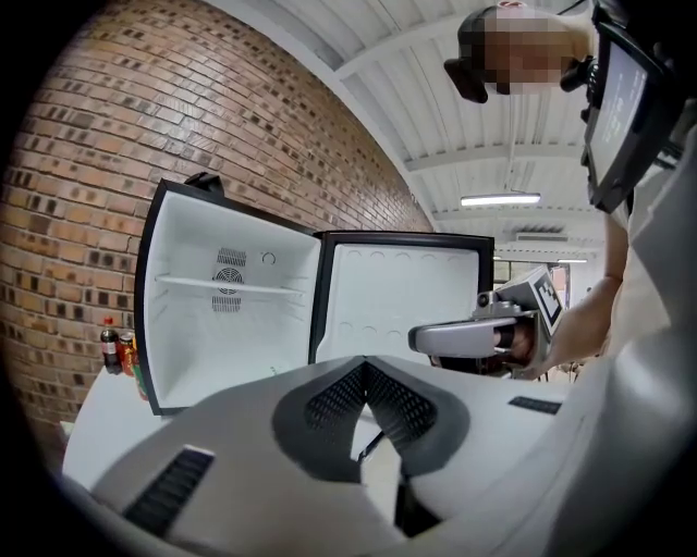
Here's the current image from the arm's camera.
<question>What's the spatial distance between the surface at (490, 260) and the surface at (334, 268)? Use meters. Format: JSON</question>
<answer>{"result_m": 0.344}</answer>
<question>Next, the distance between the small fridge at (223, 325) and the surface at (343, 304). Use meters. Format: JSON</question>
<answer>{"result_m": 0.351}</answer>
<question>How much distance lies between the surface at (352, 151) and the surface at (412, 298), point to point? Use meters. Format: JSON</question>
<answer>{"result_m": 1.168}</answer>
<question>Would you say the small fridge at (223, 325) is behind the surface at (277, 387), depth-wise, from the camera's view? Format: JSON</question>
<answer>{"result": true}</answer>
<question>Give the 3D distance separating the surface at (277, 387) and the surface at (212, 311). Use meters. Format: JSON</question>
<answer>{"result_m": 0.459}</answer>
